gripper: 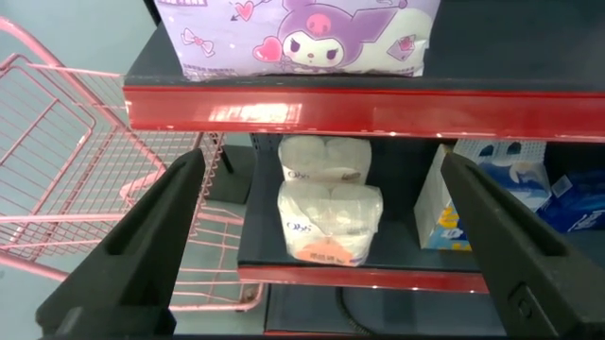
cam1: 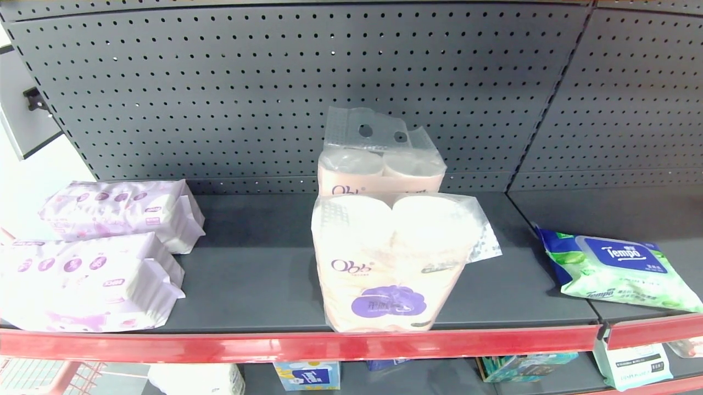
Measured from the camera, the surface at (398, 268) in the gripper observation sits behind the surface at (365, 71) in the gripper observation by thirty-five centimetres.
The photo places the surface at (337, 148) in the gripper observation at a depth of fifty-three centimetres.
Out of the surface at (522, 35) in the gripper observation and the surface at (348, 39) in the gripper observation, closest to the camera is the surface at (348, 39) in the gripper observation.
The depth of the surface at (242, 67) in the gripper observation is twenty-four centimetres.
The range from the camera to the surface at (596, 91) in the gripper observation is twenty-four centimetres.
